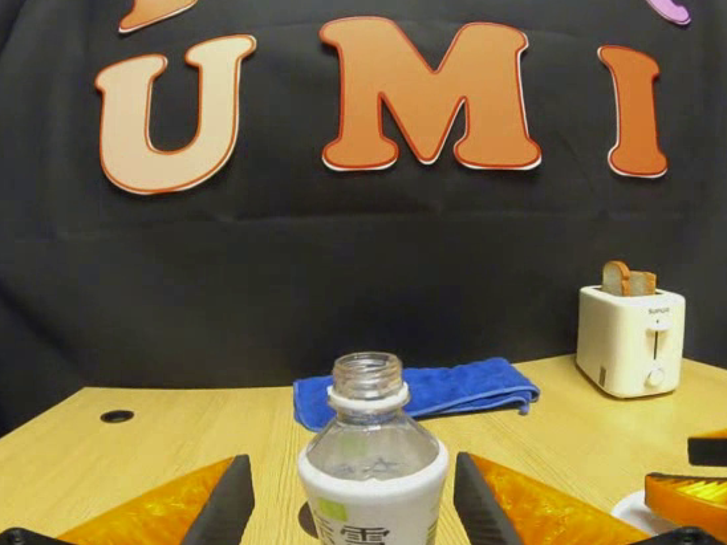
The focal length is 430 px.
> How far does pixel (577, 20) sit from pixel (133, 360)?
[A] 159.7 centimetres [B] 106.0 centimetres
B
> how far between pixel (43, 306) and pixel (396, 194)
[A] 30.2 centimetres [B] 301.6 centimetres [C] 65.1 centimetres [D] 140.1 centimetres
C
> What is the depth value of pixel (43, 306)?
[A] 59.0 centimetres [B] 36.4 centimetres [C] 22.4 centimetres [D] 13.8 centimetres
A
